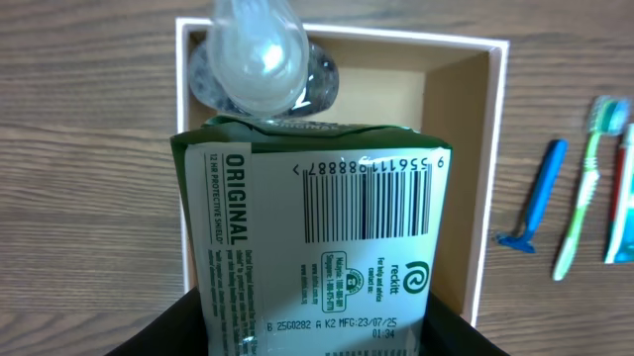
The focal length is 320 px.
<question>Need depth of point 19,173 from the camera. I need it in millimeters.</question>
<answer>Roughly 257 mm from the viewpoint.</answer>
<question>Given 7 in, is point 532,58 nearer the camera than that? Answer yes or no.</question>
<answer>no</answer>
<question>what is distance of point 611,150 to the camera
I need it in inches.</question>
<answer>Approximately 12.6 in.</answer>
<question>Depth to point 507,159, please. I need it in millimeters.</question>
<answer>About 309 mm.</answer>
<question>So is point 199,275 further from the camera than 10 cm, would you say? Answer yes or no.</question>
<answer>no</answer>
